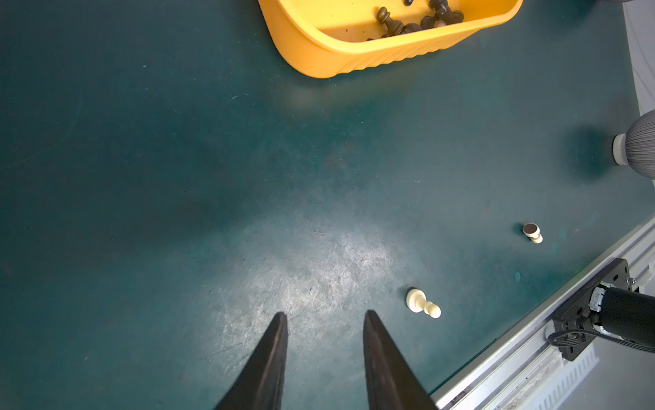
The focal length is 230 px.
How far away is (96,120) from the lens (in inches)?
5.95

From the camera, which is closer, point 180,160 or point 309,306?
point 180,160

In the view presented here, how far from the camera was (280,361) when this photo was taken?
80 millimetres

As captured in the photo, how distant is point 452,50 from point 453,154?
0.112 m

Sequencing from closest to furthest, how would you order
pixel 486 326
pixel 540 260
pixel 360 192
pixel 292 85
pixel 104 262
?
pixel 104 262
pixel 292 85
pixel 360 192
pixel 486 326
pixel 540 260

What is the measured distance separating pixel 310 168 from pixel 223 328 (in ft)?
0.450

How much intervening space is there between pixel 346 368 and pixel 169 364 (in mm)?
145

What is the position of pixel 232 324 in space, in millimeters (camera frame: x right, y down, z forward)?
(-72, 90, 178)

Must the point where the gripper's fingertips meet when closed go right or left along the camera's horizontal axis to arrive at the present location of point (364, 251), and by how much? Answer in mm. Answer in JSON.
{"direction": "right", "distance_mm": 37}

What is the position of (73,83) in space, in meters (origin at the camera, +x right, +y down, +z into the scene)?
(-0.162, -0.070, 0.147)

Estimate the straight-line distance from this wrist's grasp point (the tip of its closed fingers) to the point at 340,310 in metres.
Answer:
0.124

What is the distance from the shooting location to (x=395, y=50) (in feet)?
0.603

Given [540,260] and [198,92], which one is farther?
[540,260]

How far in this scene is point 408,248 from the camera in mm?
237

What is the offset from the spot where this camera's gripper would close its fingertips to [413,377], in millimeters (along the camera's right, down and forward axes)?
(25, -4, -32)

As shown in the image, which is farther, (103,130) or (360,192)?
(360,192)

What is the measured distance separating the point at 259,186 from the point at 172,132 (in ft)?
0.230

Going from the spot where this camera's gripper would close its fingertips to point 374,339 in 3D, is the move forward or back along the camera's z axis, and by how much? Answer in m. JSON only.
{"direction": "back", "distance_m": 0.017}

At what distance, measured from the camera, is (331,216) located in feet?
0.682

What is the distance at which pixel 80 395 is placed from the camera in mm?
146

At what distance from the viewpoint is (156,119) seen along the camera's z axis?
163 millimetres

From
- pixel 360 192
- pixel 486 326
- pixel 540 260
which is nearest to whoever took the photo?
pixel 360 192

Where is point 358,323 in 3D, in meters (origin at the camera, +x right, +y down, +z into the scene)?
(0.031, 0.109, 0.216)

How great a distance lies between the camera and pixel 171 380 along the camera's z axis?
0.537 ft

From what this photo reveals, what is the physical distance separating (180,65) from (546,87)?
449 mm

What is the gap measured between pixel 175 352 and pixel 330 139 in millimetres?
195

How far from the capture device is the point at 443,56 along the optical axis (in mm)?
256
